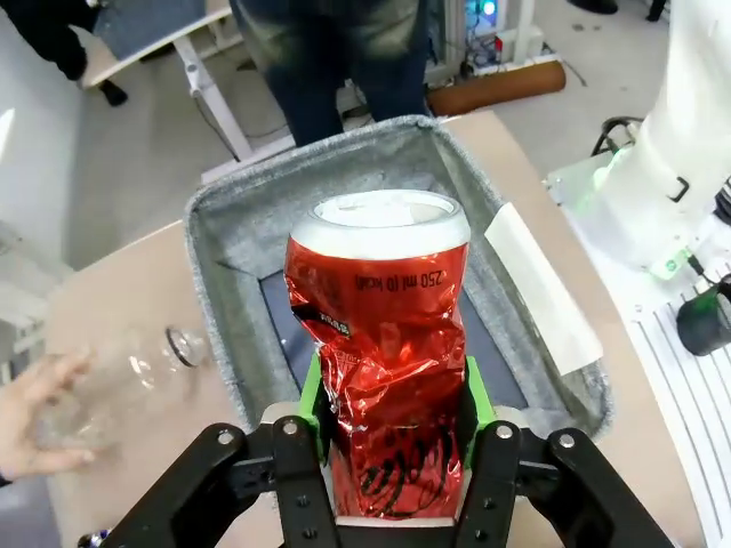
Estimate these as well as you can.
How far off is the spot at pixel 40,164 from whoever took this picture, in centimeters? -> Approx. 152.6 centimeters.
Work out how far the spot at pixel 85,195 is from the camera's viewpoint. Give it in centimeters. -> Approx. 170.7 centimeters.
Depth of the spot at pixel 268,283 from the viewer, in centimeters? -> Approx. 37.5 centimeters.
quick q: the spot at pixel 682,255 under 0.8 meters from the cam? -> Yes.
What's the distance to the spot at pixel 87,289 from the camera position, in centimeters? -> Approx. 41.9 centimeters.
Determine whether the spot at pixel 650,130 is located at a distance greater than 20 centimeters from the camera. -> Yes.
